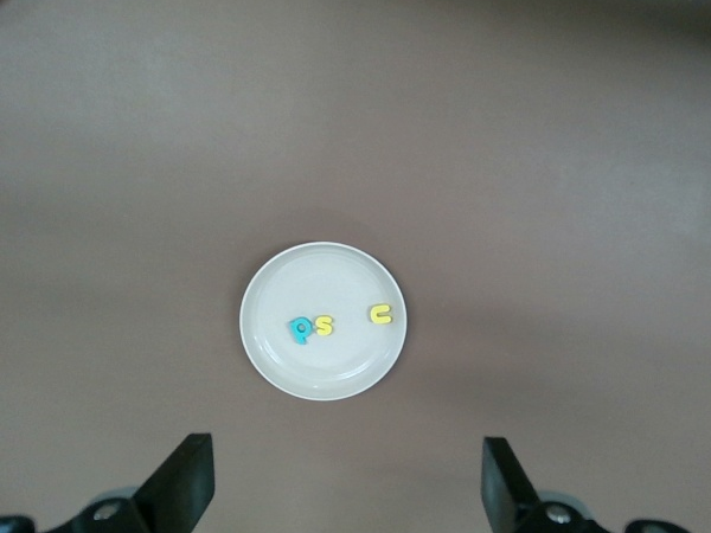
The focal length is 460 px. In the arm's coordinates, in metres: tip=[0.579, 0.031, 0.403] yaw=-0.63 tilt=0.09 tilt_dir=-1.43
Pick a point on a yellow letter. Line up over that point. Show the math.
Yellow letter: pixel (325, 320)
Going straight down, the gripper lands at: (349, 271)
Gap right in the picture ≈ -0.032 m
Gap up in the picture ≈ -0.062 m
Picture right, in the arm's axes = (cos(yaw), sin(yaw)) = (cos(-0.63), sin(-0.63)) = (0.808, -0.589)
Picture up, in the arm's axes = (-sin(yaw), cos(yaw)) = (0.589, 0.808)
Move = gap right × picture right + gap up × picture up = -0.032 × (0.808, -0.589) + (-0.062) × (0.589, 0.808) = (-0.062, -0.031) m
New position = tip + move = (0.579, 0.031) + (-0.062, -0.031) = (0.517, 0.000) m
Length of the move = √((-0.062)² + (-0.031)²) = 0.069 m
Already lined up (within 0.02 m)? 0.069 ≥ 0.02, so no
